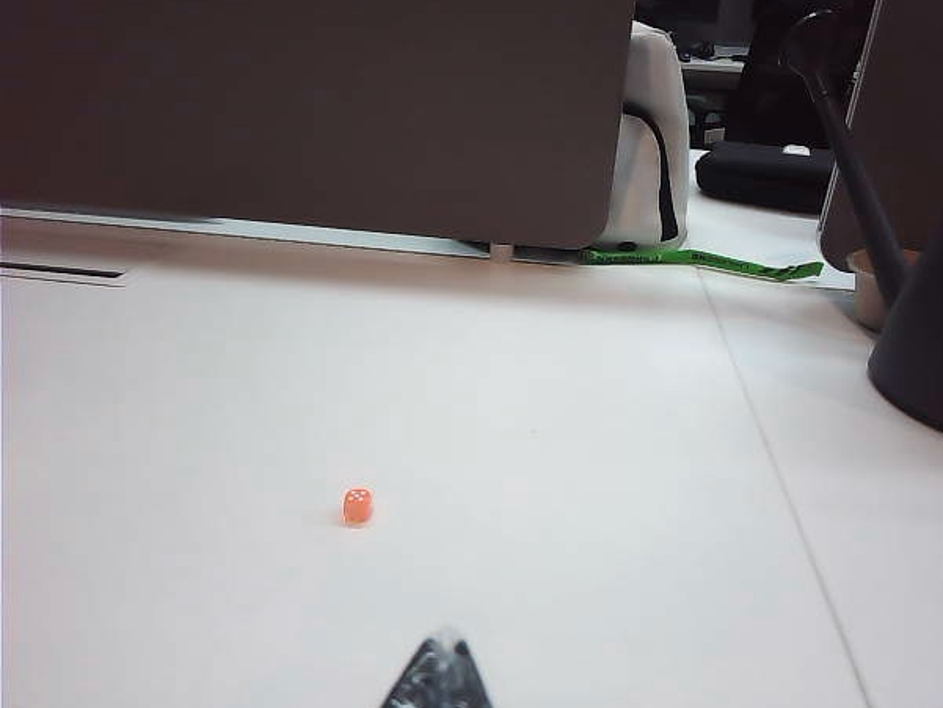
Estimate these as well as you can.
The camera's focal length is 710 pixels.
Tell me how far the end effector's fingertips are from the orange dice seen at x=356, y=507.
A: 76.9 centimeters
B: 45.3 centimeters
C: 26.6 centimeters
C: 26.6 centimeters
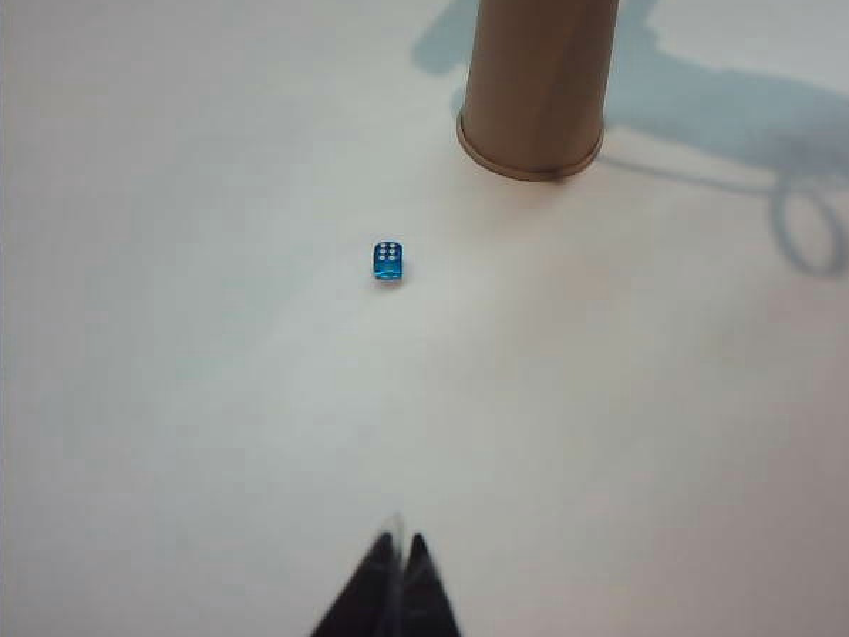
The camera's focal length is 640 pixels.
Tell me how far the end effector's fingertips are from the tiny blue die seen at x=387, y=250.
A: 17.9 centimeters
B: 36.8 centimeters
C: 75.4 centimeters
A: 17.9 centimeters
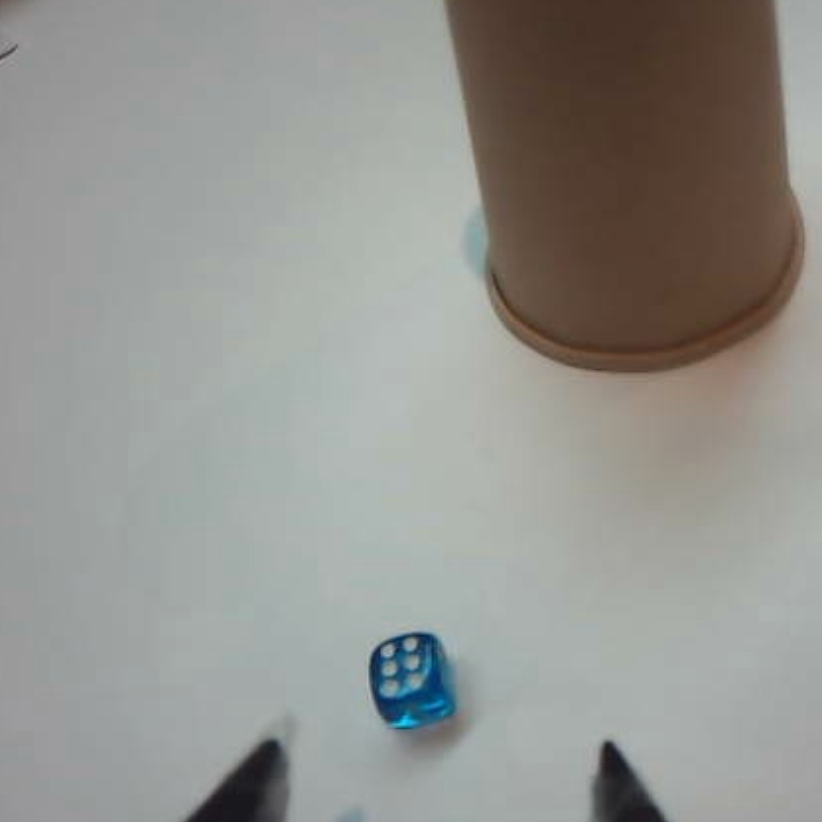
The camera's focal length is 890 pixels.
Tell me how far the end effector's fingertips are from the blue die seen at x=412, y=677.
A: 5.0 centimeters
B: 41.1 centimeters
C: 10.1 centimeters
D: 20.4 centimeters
A: 5.0 centimeters
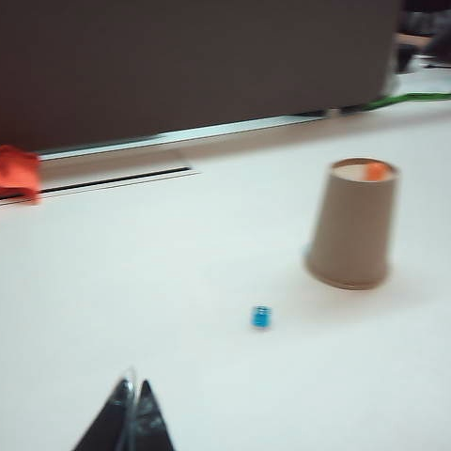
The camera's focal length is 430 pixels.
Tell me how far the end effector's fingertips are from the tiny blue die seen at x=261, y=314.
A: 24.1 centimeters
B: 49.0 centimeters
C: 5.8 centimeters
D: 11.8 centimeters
A: 24.1 centimeters
